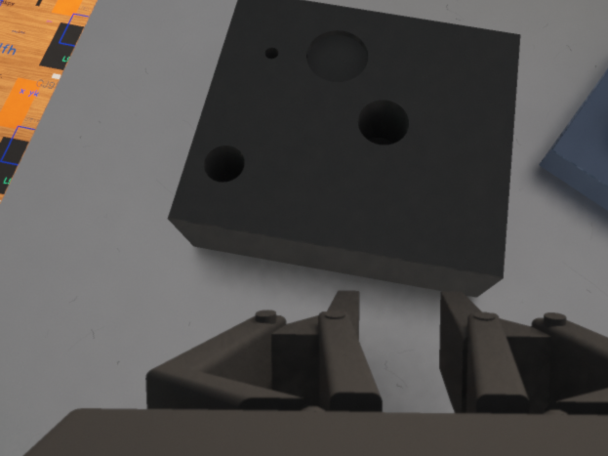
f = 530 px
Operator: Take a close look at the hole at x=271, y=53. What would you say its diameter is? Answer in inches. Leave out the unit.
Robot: 0.3
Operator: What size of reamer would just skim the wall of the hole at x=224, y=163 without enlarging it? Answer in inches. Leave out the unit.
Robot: 0.7
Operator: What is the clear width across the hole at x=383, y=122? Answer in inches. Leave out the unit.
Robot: 1.0
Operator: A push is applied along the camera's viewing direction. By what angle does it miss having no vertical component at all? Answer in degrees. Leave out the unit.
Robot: 72
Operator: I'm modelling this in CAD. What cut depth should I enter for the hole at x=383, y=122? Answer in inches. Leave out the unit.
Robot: 1.6
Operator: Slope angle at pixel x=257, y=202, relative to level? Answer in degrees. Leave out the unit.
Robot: 0
